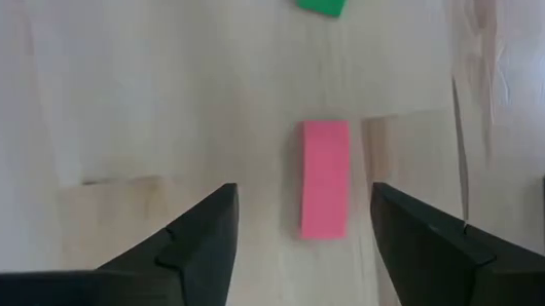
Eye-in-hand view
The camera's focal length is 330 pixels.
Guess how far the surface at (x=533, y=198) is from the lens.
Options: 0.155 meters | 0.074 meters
0.155 meters

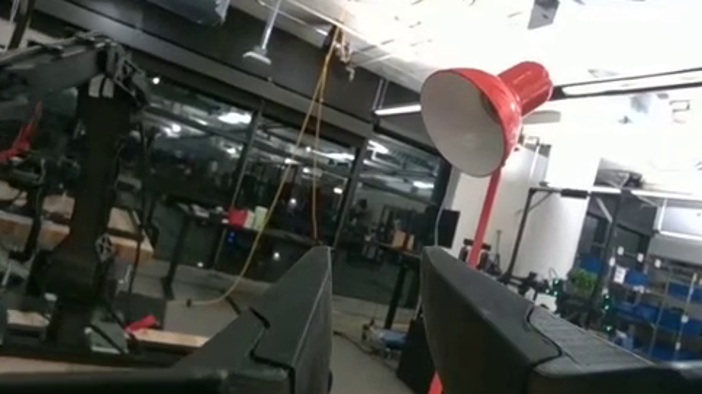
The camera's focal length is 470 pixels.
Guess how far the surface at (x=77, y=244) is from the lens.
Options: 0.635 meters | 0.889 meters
0.635 meters

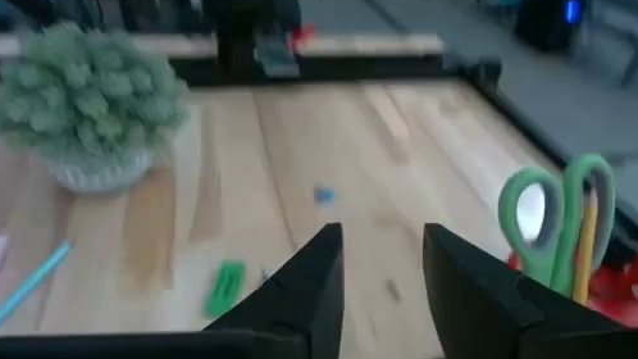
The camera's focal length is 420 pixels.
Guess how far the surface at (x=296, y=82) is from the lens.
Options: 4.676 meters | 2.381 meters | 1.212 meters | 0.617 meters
0.617 meters

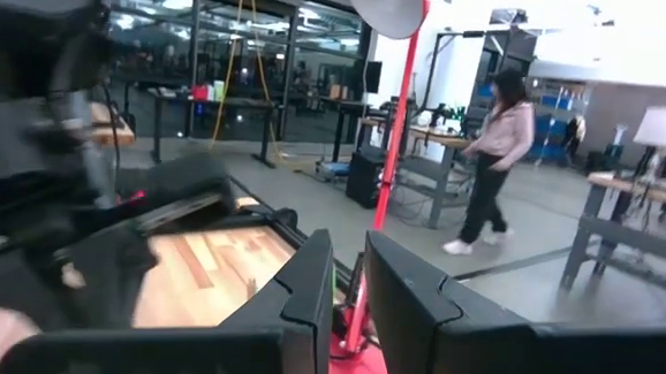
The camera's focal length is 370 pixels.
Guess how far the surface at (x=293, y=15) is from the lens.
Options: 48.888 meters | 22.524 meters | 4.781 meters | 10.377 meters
4.781 meters

